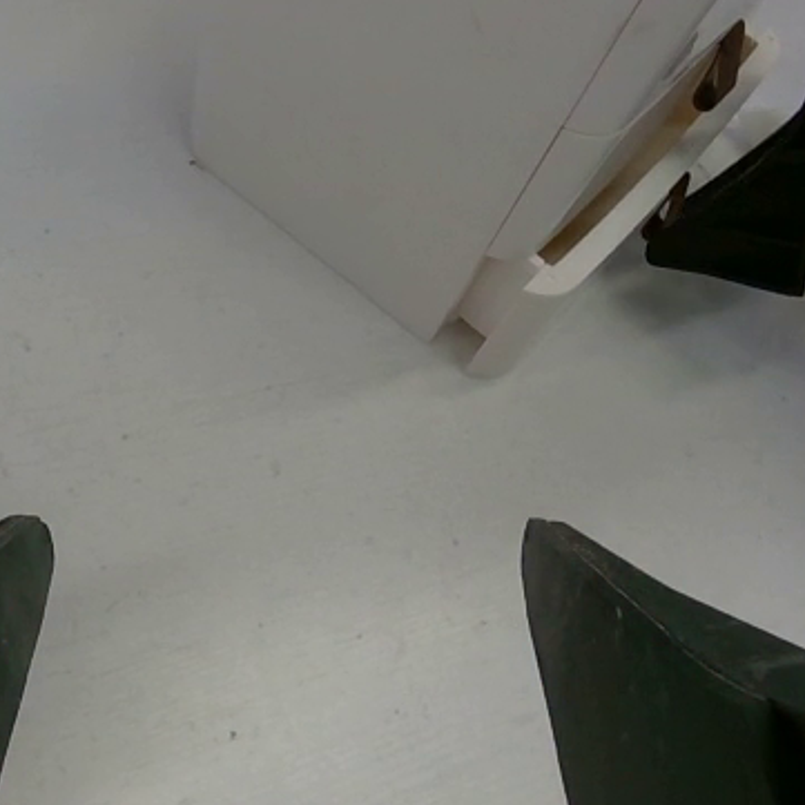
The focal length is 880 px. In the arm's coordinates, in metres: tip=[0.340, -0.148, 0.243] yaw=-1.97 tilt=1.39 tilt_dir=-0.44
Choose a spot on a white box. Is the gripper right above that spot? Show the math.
White box: at (442, 99)
Going straight down, the gripper lands at: (181, 753)
Offset right in the picture ≈ 0.070 m
Offset up in the picture ≈ 0.217 m
Picture right, in the arm's axes = (cos(yaw), sin(yaw)) = (cos(-1.97), sin(-1.97)) = (-0.389, -0.921)
Picture up, in the arm's axes = (-sin(yaw), cos(yaw)) = (0.921, -0.389)
Move = offset right · picture right + offset up · picture up = 0.070 · (-0.389, -0.921) + 0.217 · (0.921, -0.389) = (0.173, -0.149) m
Target = tip + move = (0.340, -0.148) + (0.173, -0.149) = (0.513, -0.297) m
Length of the move = √(0.173² + (-0.149)²) = 0.228 m
Lined up (within 0.02 m)? 0.228 ≥ 0.02, so no
